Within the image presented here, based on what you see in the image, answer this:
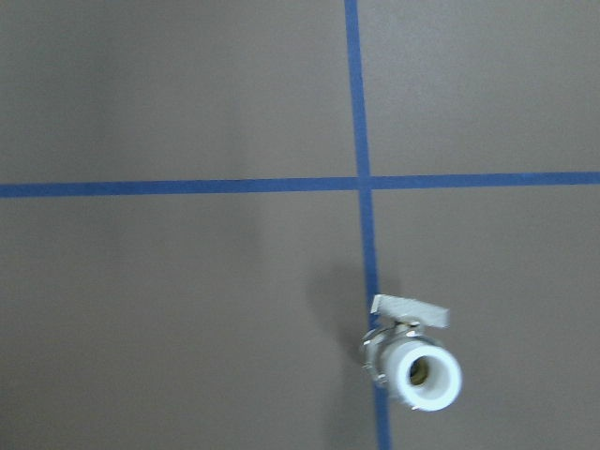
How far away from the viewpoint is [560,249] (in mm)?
326

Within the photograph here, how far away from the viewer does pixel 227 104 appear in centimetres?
32.8

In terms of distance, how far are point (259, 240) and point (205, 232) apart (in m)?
0.039

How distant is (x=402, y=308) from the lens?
0.269 metres

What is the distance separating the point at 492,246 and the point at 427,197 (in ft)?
0.199

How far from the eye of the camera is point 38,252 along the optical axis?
0.313 meters

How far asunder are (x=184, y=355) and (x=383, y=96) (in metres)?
0.242

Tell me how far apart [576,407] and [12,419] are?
402 mm

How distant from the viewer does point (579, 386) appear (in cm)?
31.6

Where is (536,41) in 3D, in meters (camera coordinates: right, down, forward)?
(0.186, -0.146, 0.341)

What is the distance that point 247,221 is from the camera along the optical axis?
1.050 ft

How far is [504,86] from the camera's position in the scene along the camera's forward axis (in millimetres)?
336

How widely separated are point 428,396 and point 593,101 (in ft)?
0.883

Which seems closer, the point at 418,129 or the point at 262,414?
the point at 262,414

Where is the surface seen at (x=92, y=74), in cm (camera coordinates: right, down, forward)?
(-15.6, -11.4, 32.6)

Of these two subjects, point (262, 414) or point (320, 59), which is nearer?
point (262, 414)

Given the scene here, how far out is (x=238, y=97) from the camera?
0.329 m

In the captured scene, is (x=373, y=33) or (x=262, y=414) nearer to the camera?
(x=262, y=414)

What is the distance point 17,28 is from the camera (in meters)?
0.327

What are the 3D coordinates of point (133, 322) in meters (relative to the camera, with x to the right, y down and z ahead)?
(-0.119, 0.069, 0.311)

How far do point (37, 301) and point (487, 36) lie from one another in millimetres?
392
